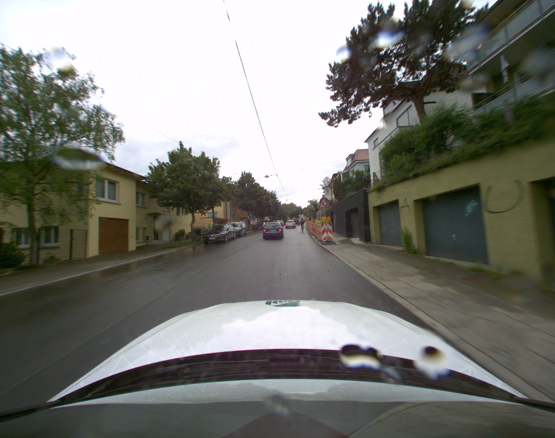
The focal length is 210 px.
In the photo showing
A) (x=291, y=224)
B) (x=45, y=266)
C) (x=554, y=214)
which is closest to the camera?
(x=554, y=214)

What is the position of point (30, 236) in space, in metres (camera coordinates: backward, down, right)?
(-12.78, 1.05, -14.58)

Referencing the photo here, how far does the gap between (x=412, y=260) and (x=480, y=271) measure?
1.84m

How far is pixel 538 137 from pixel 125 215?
19543 millimetres

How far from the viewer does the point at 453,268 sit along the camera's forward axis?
552 cm

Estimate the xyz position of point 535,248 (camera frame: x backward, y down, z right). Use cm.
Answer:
(-425, 60, 523)

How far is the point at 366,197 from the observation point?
497 inches

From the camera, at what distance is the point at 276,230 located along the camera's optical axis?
17074 millimetres

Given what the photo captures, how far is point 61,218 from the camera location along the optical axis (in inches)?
504

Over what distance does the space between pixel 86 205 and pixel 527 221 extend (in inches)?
625

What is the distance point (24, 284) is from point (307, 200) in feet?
142

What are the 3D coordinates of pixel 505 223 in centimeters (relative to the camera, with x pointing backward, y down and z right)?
(-479, 11, 518)

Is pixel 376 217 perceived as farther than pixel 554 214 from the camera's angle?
Yes

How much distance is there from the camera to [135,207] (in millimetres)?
16240

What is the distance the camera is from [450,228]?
22.1 ft

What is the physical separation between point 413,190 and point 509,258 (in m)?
3.93

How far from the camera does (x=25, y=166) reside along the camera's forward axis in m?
11.1

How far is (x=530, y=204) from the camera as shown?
4313 millimetres

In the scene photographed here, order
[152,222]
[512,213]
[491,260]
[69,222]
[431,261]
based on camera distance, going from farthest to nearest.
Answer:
1. [152,222]
2. [69,222]
3. [431,261]
4. [491,260]
5. [512,213]

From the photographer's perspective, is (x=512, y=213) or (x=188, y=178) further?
(x=188, y=178)

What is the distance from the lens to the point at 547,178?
413 cm

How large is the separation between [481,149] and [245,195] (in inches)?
1372
